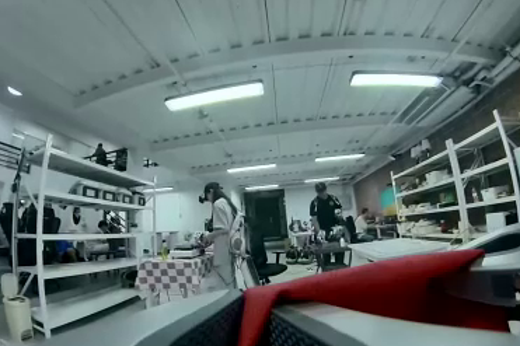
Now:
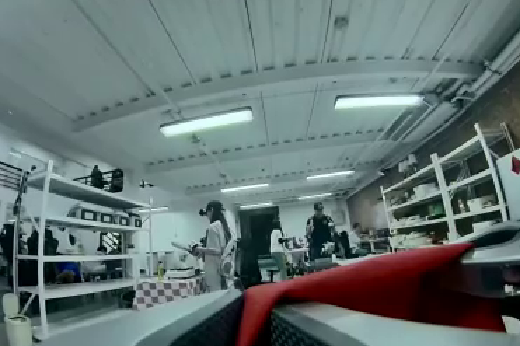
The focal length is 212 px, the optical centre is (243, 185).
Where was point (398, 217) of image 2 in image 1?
[408, 204]
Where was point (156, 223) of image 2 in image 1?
[160, 203]
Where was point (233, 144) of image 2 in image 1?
[240, 122]
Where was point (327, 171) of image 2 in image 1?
[336, 154]
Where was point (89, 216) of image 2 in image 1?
[90, 193]
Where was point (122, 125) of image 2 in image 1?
[126, 100]
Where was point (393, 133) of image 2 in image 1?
[407, 117]
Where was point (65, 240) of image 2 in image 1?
[67, 218]
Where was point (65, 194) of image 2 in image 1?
[66, 171]
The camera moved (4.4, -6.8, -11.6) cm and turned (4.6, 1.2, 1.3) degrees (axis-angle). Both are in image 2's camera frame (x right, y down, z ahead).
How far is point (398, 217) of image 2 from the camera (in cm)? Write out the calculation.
Same point in image 1: (408, 204)
Lens distortion: too large to triangulate
Estimated depth ≈ 432.8 cm
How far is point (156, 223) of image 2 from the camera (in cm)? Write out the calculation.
Same point in image 1: (160, 203)
Lens distortion: small
Without the rotation = (160, 203) rotated by (-4.6, -1.2, -1.3) degrees = (155, 223)
Shift in x = 155 - 156 = -1 px, too small to triangulate
Estimated depth ≈ 555.1 cm
